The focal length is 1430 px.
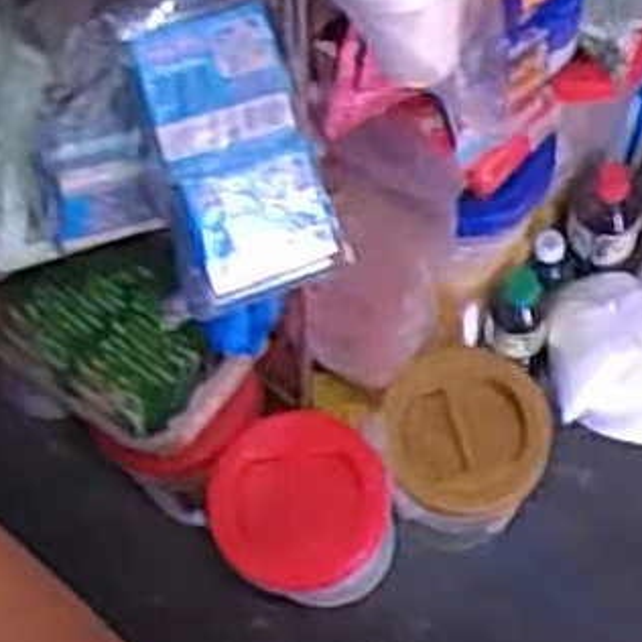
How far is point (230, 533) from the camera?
1.296 metres

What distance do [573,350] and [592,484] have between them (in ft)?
0.476

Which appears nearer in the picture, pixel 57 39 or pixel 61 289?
pixel 57 39

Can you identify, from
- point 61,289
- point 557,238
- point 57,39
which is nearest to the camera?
point 57,39

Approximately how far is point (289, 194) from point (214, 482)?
428 mm

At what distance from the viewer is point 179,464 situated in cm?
134.1

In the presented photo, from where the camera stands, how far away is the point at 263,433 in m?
1.330

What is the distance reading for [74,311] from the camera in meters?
1.240

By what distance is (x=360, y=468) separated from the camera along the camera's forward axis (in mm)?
1310

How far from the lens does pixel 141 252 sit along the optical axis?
1.206 metres

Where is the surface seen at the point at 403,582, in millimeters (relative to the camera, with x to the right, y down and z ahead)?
(86, 273, 1492)

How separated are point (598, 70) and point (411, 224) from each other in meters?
0.268

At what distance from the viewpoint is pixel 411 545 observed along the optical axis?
4.919 feet

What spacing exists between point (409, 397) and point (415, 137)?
1.075 feet

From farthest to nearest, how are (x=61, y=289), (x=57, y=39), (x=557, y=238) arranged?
(x=557, y=238)
(x=61, y=289)
(x=57, y=39)

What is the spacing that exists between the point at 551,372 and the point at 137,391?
1.592ft

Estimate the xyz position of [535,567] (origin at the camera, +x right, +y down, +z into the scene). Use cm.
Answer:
(22.3, 25.8, 147.5)

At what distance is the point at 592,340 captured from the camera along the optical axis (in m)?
1.499

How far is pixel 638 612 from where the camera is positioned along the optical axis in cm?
144.3

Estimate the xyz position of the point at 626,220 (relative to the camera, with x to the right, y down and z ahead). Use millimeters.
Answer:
(307, -102, 1422)

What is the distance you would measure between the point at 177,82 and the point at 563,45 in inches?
12.58
